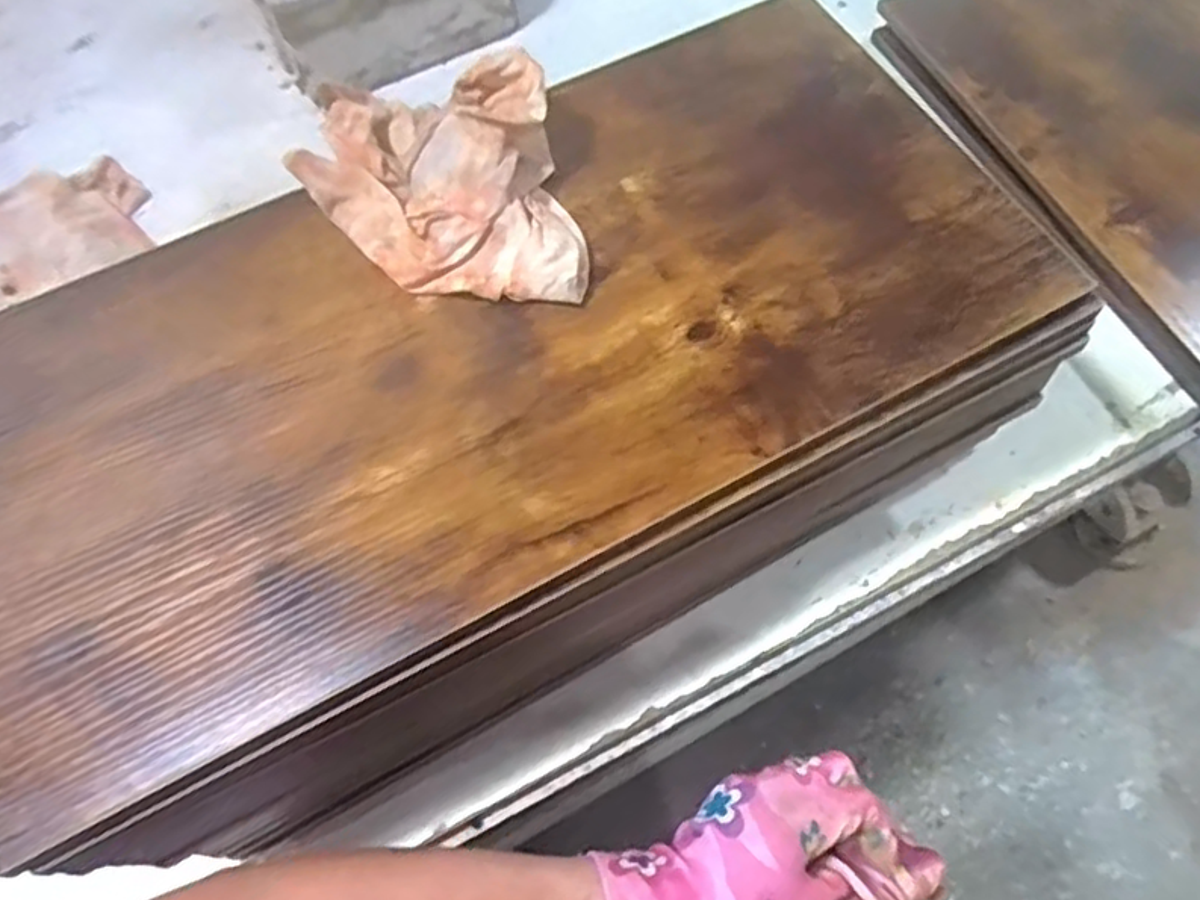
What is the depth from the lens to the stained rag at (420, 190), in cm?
46.0
